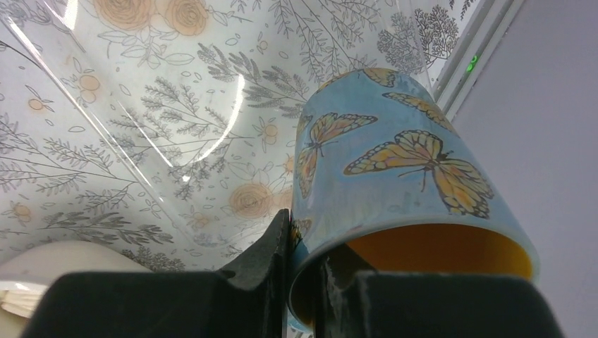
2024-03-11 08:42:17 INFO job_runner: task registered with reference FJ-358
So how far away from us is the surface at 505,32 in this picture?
29.3 cm
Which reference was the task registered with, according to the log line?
The task was registered with reference FJ-358.
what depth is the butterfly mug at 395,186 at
9.3 cm
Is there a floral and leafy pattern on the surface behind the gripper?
Yes, there is.
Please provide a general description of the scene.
A dark gripper is positioned at a light blue cup decorated with butterflies, which has a yellow-orange interior. Behind it is a pale surface printed with flowers and leafy sprigs, with glossy reflections across it. Part of a whitish rounded object appears at the lower left, and a plain greyish area lies to the right.
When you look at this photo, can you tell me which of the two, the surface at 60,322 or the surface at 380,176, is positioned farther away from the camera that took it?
The surface at 380,176
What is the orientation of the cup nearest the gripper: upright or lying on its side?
Lying on its side or tilted.
